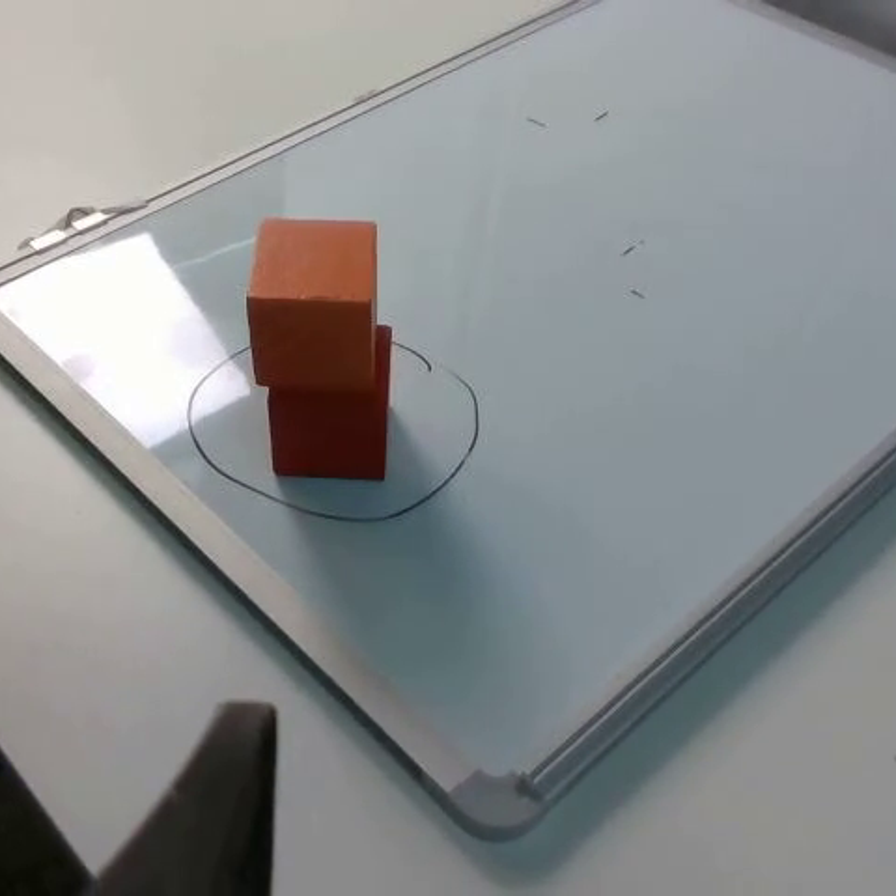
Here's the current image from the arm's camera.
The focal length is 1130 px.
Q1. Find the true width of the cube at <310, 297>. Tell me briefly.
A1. 1.9 in wide.

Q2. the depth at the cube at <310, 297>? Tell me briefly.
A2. Around 17.0 in.

